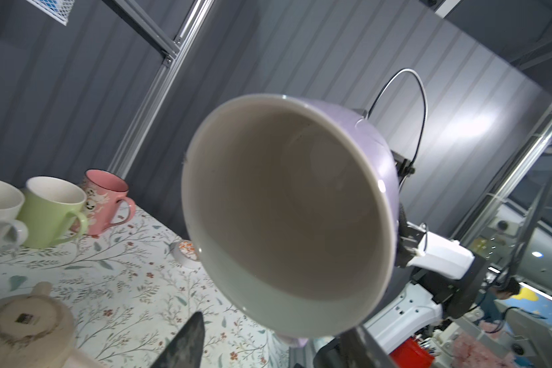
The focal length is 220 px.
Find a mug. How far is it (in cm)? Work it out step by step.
Pixel: (57, 213)
Opposite edges: (50, 177), (54, 245)
Size in pixels = √((54 − 50)² + (245 − 177)²) = 68 px
Physical size ≈ 12.0 cm
Distance from the camera = focal length × physical size ÷ size in pixels = 220 × 12.0 ÷ 68 = 38.8 cm
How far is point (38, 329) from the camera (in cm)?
23.3
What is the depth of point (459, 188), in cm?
67.5
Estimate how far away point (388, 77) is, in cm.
65.9
